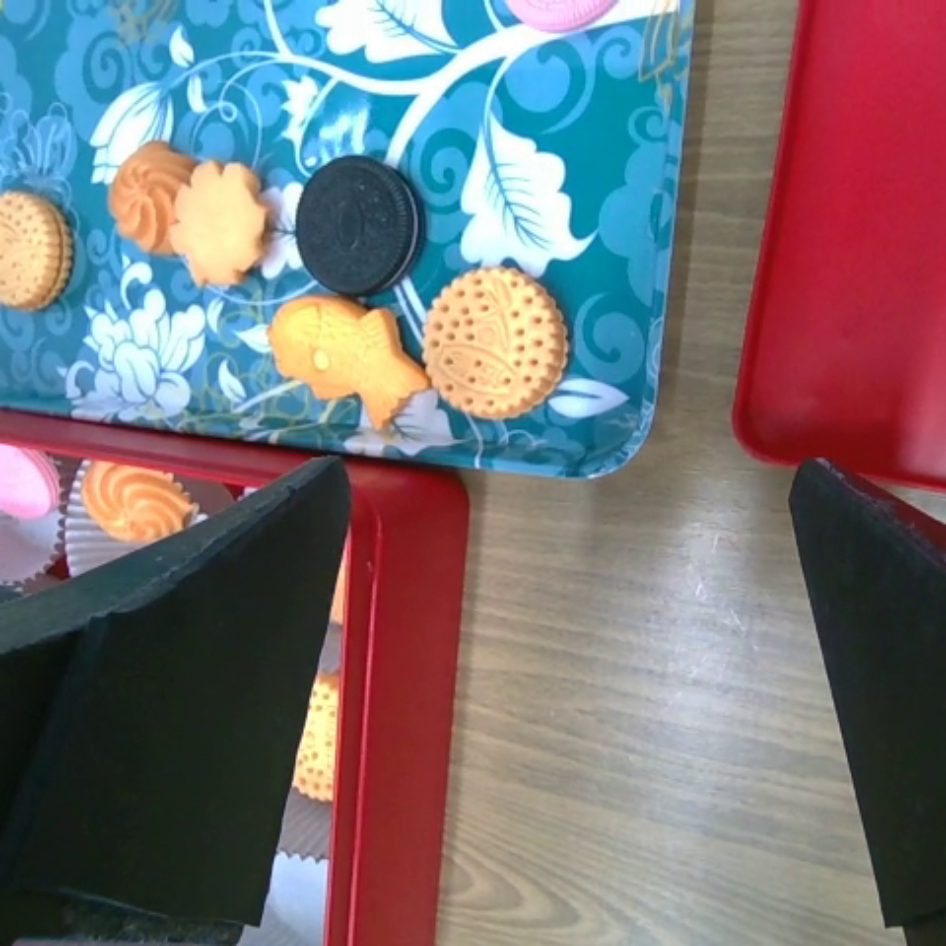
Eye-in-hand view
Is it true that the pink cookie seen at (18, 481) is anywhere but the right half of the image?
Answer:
yes
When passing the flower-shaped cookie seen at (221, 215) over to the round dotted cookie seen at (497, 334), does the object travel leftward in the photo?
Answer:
no
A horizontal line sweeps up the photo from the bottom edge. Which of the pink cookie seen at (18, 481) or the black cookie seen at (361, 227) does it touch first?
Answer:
the pink cookie
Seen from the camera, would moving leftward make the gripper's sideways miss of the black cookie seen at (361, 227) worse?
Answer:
no
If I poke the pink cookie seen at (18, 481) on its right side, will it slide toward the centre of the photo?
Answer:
no
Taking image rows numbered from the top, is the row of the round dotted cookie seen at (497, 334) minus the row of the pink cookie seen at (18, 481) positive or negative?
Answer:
negative
